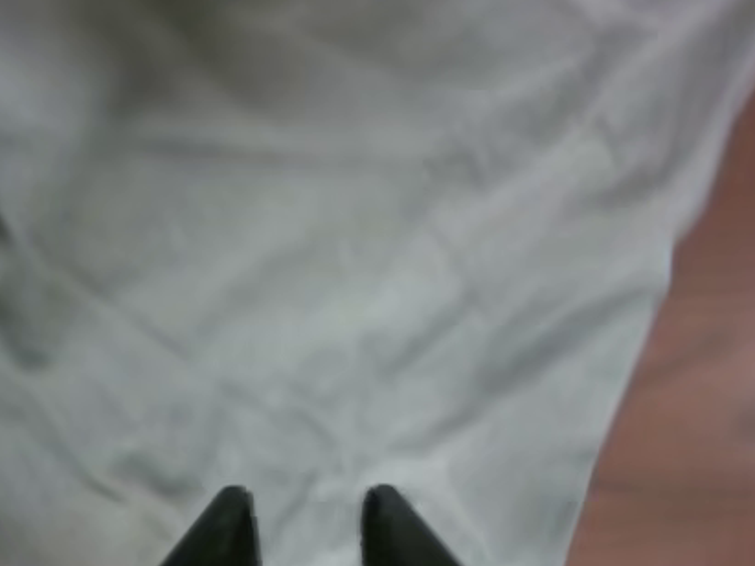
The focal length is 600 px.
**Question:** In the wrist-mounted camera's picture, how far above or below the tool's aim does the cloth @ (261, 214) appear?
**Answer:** 1.3 cm up

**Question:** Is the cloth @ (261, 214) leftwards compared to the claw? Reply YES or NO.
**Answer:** YES

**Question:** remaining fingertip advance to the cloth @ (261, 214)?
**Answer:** Roughly 11.8 cm

